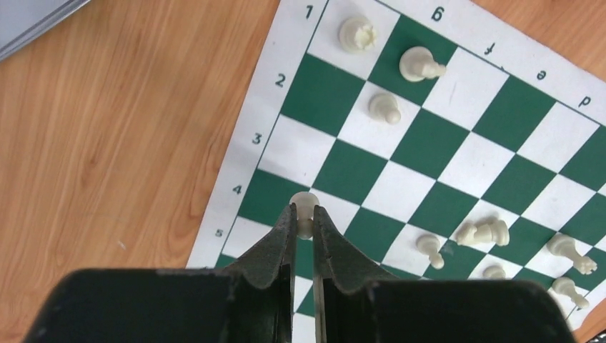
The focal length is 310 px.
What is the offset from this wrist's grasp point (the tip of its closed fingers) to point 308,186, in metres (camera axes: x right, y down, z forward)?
(0.001, -0.010, 0.052)

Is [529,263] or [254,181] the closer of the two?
[254,181]

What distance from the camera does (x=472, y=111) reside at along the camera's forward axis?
0.184m

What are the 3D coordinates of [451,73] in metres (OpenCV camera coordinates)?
(0.081, -0.057, 0.174)

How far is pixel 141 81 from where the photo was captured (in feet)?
0.553

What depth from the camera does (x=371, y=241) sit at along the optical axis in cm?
22.3

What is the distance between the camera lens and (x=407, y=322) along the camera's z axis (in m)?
0.031

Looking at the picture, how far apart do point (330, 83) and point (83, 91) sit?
0.137 meters

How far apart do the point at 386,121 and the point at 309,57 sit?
56mm

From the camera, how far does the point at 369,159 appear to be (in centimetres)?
19.5

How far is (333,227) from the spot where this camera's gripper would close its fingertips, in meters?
0.039

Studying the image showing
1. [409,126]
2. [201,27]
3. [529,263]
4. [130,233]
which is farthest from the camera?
[529,263]

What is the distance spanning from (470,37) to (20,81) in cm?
24.4

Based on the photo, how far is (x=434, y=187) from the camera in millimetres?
206

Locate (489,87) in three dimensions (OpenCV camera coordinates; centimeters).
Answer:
(10.5, -5.1, 17.8)

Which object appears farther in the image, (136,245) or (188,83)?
(136,245)

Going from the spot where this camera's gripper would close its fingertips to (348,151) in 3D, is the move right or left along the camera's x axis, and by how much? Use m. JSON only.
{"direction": "right", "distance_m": 0.026}

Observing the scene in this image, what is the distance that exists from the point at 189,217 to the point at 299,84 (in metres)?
0.115

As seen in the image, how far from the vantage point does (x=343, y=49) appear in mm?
165

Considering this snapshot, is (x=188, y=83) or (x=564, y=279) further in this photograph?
(x=564, y=279)

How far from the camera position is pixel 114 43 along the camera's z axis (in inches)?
6.27

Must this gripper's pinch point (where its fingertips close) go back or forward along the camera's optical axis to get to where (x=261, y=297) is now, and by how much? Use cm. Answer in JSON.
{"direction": "back", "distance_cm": 10.6}

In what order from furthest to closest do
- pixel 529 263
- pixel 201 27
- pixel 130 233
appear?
1. pixel 529 263
2. pixel 130 233
3. pixel 201 27

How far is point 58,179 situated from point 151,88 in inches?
3.48

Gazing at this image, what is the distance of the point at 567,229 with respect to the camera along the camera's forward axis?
0.228m

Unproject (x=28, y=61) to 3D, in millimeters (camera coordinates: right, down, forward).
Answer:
(-147, -60, 161)

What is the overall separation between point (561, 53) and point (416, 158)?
9.7cm
